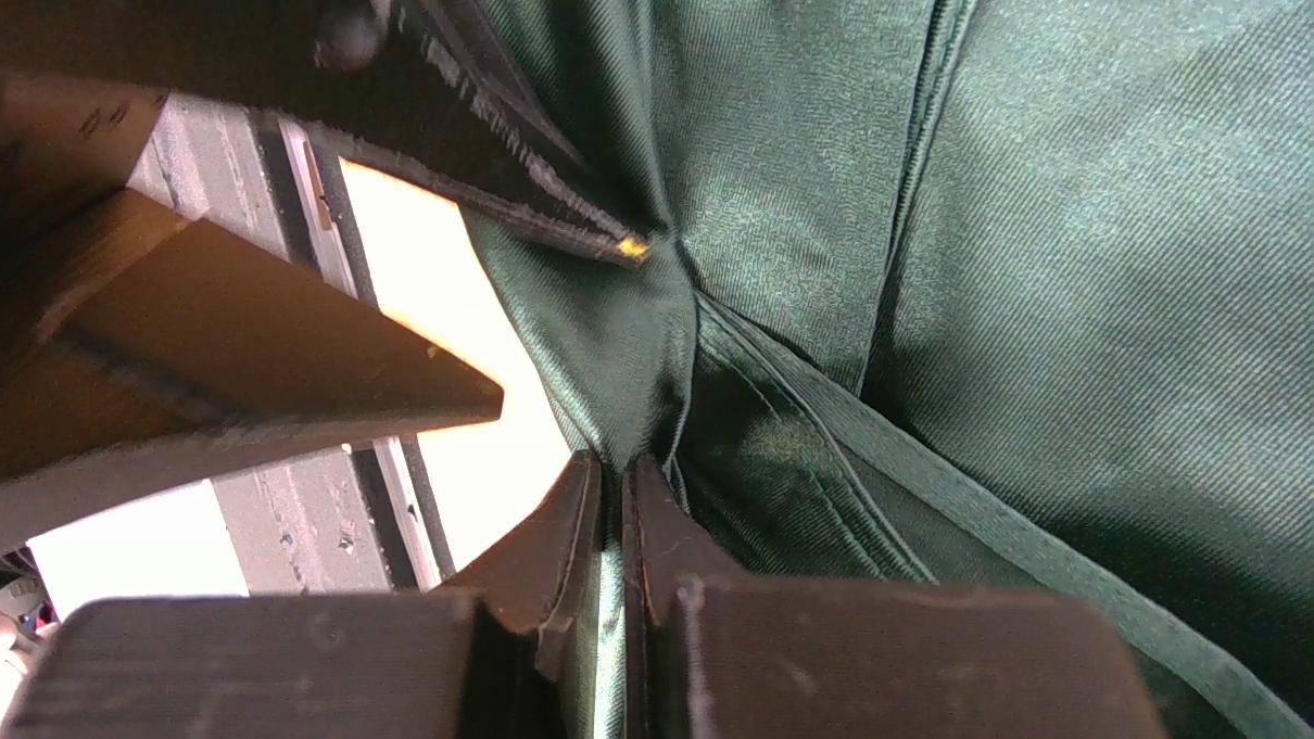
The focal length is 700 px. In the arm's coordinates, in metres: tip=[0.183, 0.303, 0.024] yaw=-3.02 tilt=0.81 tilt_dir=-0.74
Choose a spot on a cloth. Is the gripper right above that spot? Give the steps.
Cloth: at (949, 348)
Going straight down, the gripper lands at: (636, 452)
Error right in the picture ≈ 0.062 m
Error up in the picture ≈ 0.033 m
Picture right, in the arm's axes = (cos(yaw), sin(yaw)) = (cos(-3.02), sin(-3.02)) = (-0.993, -0.121)
Picture up, in the arm's axes = (-sin(yaw), cos(yaw)) = (0.121, -0.993)
Move = error right × picture right + error up × picture up = 0.062 × (-0.993, -0.121) + 0.033 × (0.121, -0.993) = (-0.058, -0.040) m
Goal = tip + move = (0.183, 0.303) + (-0.058, -0.040) = (0.125, 0.263) m
Length of the move = √((-0.058)² + (-0.040)²) = 0.070 m
Lined up (within 0.02 m)? 0.070 ≥ 0.02, so no
